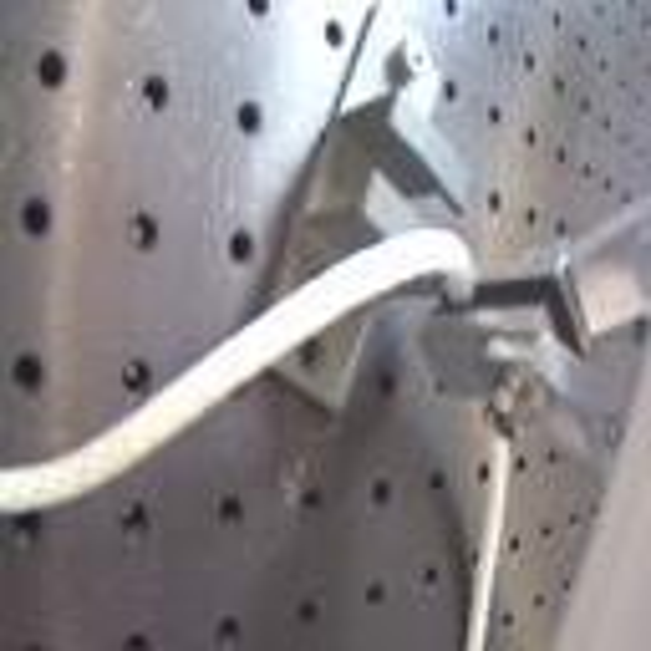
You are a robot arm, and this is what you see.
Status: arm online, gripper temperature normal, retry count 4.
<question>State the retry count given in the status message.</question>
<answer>4 retries</answer>
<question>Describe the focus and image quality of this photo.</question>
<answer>The photo is blurry and low in resolution, with bright glare in places.</answer>
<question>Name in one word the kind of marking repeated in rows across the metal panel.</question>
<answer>holes</answer>
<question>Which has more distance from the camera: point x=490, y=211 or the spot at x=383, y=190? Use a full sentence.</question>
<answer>Comparing point x=490, y=211 and the spot at x=383, y=190, the more distant object is point x=490, y=211.</answer>
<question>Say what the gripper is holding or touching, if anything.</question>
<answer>a white cord</answer>
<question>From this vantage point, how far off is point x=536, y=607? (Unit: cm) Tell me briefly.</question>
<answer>The camera is separated from point x=536, y=607 by 21.5 cm.</answer>
